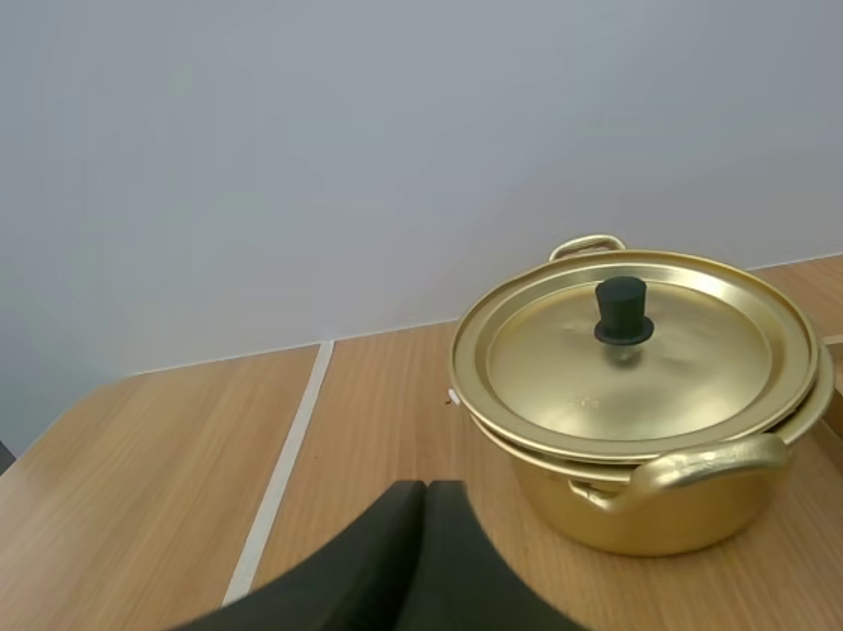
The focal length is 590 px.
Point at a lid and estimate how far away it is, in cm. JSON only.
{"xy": [616, 356], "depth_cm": 26.5}
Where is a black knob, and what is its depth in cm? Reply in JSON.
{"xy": [625, 326], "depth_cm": 26.7}
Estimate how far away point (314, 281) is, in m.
0.47
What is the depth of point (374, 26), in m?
0.38
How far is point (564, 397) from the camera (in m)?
0.26
